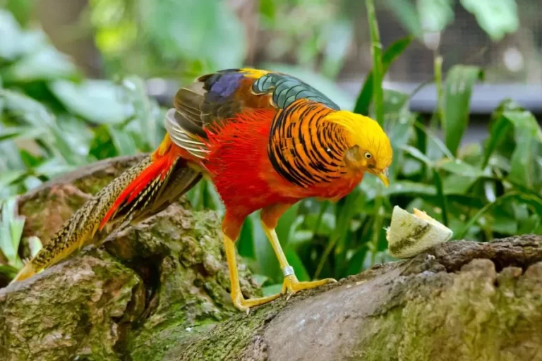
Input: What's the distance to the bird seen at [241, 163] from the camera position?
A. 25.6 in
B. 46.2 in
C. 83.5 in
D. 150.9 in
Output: B
